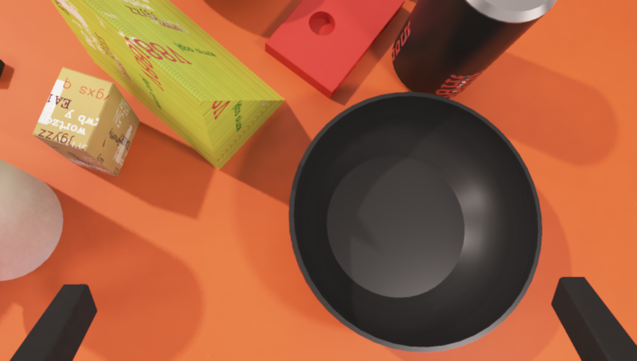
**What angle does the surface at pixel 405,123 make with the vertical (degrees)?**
35

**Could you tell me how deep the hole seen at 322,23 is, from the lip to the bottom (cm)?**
1.0

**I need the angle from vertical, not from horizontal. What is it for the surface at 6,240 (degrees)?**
0

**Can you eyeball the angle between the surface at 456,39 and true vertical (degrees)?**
0

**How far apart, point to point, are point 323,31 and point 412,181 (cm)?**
13.2

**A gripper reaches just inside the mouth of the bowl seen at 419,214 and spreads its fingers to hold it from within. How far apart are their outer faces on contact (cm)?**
15.3

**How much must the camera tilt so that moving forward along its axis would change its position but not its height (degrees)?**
76

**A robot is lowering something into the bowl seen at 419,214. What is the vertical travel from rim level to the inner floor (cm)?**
4.9

